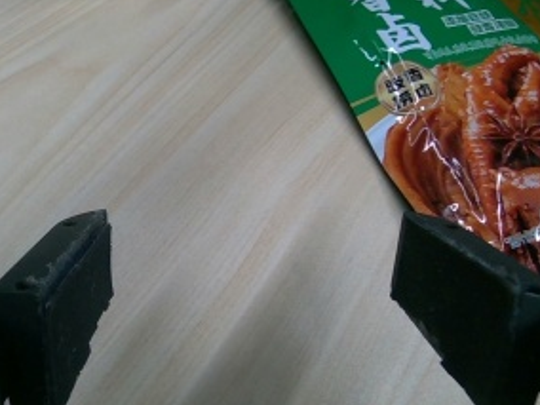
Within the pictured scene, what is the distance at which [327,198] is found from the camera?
0.505 feet

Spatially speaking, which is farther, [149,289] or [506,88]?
[506,88]

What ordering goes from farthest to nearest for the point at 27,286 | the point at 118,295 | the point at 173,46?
the point at 173,46
the point at 118,295
the point at 27,286

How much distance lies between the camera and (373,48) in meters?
0.181

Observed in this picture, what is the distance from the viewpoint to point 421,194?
0.156 meters

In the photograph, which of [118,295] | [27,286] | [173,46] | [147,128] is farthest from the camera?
[173,46]

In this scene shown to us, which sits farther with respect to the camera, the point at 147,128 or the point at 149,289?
the point at 147,128

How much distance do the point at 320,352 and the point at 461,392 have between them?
0.044m

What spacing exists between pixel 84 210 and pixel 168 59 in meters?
0.077

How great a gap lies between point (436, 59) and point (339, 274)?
0.339 feet

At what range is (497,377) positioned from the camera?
7.3cm

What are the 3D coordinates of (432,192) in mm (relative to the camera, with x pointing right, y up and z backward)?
(57, 3, -157)

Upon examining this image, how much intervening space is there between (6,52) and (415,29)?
0.567 ft

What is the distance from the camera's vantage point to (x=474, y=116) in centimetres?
17.0

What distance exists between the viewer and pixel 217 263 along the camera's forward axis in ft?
0.435

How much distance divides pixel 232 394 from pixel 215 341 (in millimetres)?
15

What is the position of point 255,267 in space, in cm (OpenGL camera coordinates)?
(-0.5, -2.1, -13.5)

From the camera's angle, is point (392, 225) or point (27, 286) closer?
point (27, 286)

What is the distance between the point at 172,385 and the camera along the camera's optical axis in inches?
4.41

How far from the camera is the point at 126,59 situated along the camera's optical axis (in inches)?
6.52

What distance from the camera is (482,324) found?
0.076 meters

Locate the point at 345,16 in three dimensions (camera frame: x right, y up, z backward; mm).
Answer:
(32, 82, -187)
